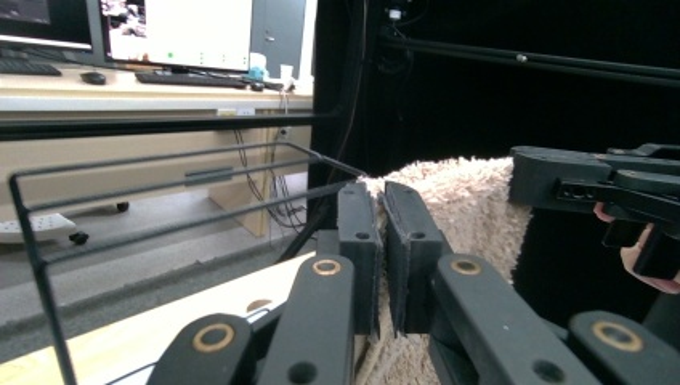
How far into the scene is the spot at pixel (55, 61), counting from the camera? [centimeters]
Approx. 136.8 centimeters
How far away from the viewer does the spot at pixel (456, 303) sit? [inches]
Approx. 2.4 inches
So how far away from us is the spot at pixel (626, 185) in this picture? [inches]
Approx. 6.0 inches
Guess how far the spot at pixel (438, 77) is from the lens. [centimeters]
Approx. 131.4 centimeters
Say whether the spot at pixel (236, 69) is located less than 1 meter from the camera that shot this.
No
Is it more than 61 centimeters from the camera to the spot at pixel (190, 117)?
Yes
